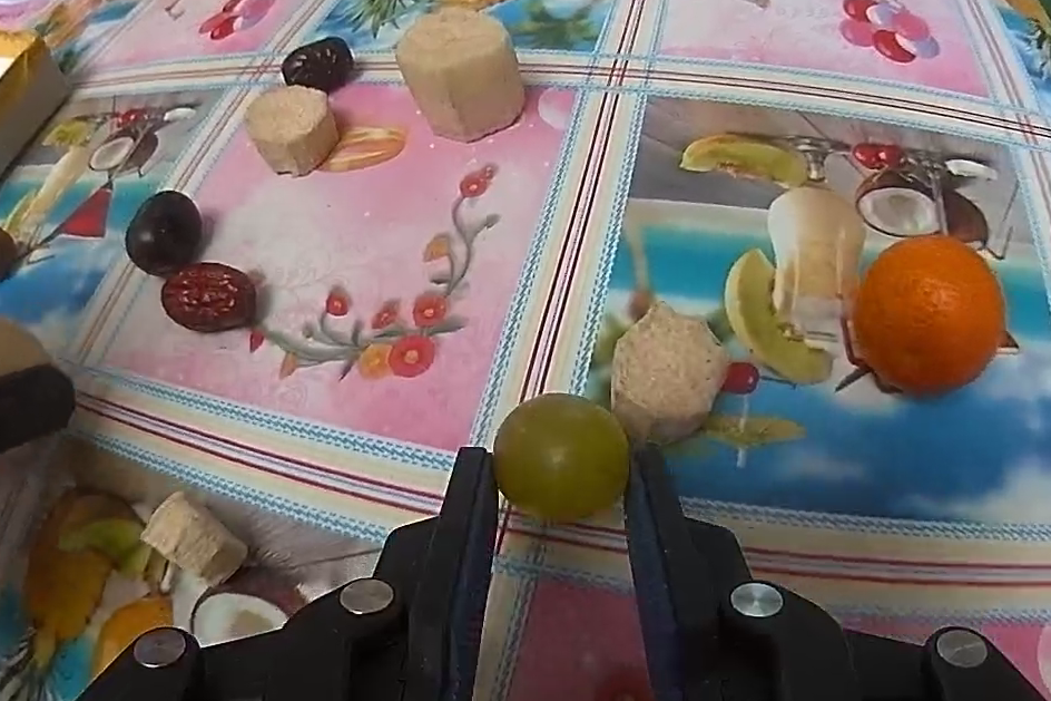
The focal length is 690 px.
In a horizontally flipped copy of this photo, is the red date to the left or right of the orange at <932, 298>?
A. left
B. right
B. right
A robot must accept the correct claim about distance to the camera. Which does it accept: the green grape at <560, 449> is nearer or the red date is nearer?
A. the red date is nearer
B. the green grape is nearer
B. the green grape is nearer
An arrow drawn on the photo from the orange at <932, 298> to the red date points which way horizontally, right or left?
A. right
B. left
B. left
